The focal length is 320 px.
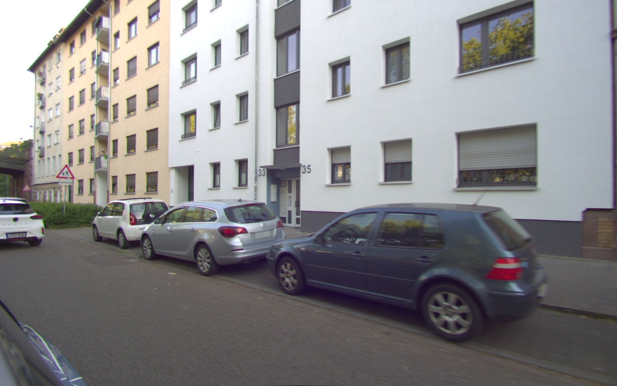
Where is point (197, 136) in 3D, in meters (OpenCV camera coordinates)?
(-5.65, -2.84, 16.97)

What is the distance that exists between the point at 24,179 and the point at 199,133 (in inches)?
1684

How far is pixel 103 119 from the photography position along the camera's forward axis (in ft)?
89.5

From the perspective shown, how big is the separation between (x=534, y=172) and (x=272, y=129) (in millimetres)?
9352

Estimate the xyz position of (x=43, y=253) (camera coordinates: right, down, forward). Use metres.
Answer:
(-7.26, 1.68, 8.95)

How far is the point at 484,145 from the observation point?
839 cm

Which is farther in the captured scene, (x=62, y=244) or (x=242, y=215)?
(x=62, y=244)

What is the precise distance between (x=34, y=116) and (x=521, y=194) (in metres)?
53.0

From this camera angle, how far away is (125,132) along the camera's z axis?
76.4 feet

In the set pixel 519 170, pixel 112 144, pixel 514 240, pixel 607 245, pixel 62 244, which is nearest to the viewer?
pixel 514 240

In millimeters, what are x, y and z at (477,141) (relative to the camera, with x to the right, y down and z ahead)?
(4596, -1301, 8510)

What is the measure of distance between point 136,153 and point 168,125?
178 inches

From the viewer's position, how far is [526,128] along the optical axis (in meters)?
7.81

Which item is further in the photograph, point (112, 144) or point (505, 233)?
point (112, 144)

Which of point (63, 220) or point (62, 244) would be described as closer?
point (62, 244)

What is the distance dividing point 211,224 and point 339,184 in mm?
5530

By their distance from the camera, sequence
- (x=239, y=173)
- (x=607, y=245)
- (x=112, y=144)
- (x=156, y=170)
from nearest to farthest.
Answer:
(x=607, y=245), (x=239, y=173), (x=156, y=170), (x=112, y=144)

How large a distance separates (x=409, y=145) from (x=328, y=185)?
300cm

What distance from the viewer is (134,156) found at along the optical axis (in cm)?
2232

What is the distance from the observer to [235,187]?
15.0m

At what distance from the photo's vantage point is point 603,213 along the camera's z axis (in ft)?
22.0

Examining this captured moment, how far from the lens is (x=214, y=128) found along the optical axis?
53.9 feet

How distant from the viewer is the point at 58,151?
34.1 metres
